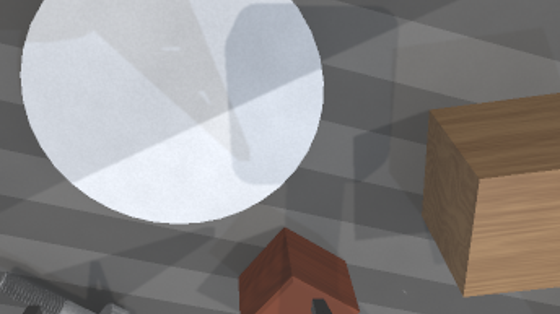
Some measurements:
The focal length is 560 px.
nearer the camera? the spot at pixel 36,264 or the spot at pixel 194,93
Answer: spot at pixel 194,93
How far into the scene is the spot at pixel 546,52, counting from the camera, in centimetres? Digits only.
Answer: 16.9
Give me the direct distance from the coaster near 171,80 to the block near 290,292. [centimetres] Digits only.
Answer: 7.2
What's the depth to the coaster near 171,80, in centimetres? Digits only.
Answer: 15.7
Kindly provide the distance between the spot at pixel 183,158 and the spot at pixel 194,93. [centimetres] Digits only.
Answer: 2.2
